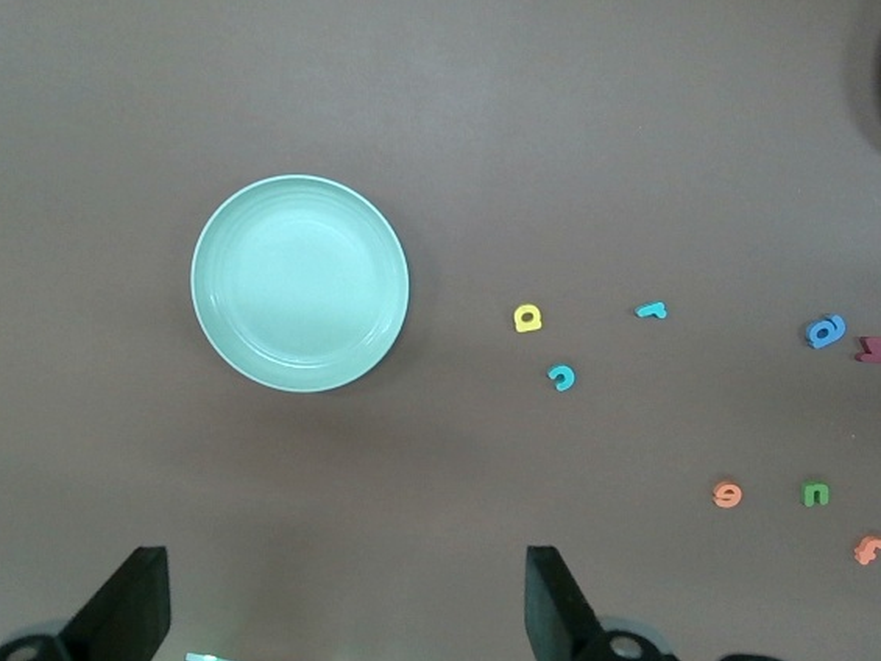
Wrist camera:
Should the jaws be shifted right to match up with the pale mint-green plate seen at [300, 278]? (yes/no)

No.

What is the remaining forward travel for the fingers to reach the pale mint-green plate seen at [300, 278] in centimetres? Leave out the unit.

41

Going by the picture from the wrist, should the gripper shift up or shift down to point at the pale mint-green plate seen at [300, 278]?

up

